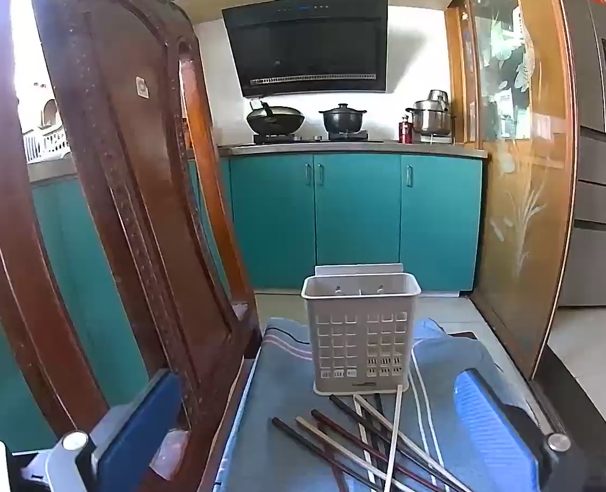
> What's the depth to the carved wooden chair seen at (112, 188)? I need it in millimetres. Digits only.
233
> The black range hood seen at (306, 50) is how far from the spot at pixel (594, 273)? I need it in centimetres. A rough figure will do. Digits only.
209
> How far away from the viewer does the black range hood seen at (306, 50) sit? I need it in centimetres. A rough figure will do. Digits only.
175
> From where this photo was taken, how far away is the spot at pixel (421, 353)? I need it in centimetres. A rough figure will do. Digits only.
49
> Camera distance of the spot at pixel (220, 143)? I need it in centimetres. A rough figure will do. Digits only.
215
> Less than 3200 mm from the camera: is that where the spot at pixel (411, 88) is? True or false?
True.
